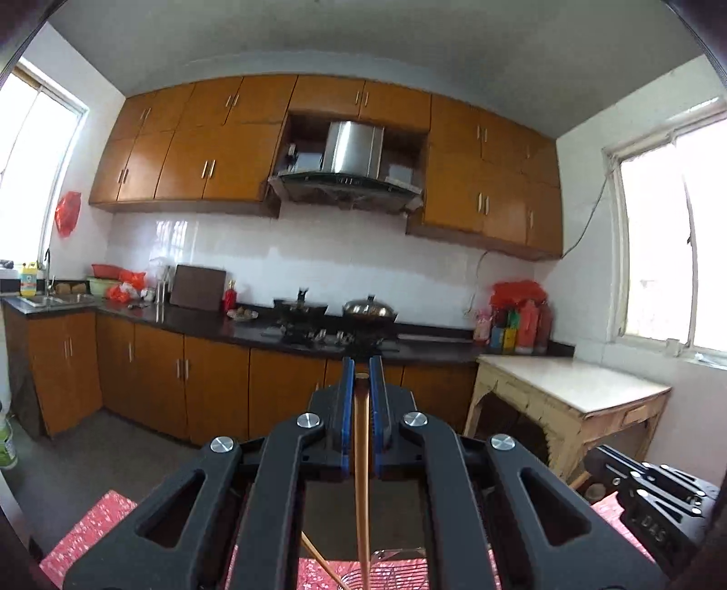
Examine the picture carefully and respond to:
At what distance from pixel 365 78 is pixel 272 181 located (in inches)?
38.60

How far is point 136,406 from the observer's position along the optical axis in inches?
47.06

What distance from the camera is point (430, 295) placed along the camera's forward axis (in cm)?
194.0

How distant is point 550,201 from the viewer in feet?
5.383

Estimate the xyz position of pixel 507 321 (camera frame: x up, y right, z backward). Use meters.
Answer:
(-0.193, 1.053, -1.850)

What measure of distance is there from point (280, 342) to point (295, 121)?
4.602ft

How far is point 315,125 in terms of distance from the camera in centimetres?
160.9

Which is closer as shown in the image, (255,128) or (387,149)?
(255,128)

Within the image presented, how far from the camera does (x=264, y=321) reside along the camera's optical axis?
66.43 inches

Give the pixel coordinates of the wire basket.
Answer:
[400, 556]

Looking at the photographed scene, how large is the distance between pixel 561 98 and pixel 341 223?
192.2cm

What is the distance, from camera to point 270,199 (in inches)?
61.71

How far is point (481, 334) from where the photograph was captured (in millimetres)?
1873

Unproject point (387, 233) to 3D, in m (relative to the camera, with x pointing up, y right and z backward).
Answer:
(0.426, 0.169, -1.903)

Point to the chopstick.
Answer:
(362, 477)

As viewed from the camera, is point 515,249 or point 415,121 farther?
point 515,249

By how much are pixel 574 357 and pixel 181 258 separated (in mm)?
2816

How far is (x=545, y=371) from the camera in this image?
3.463ft

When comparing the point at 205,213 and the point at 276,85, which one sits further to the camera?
the point at 205,213
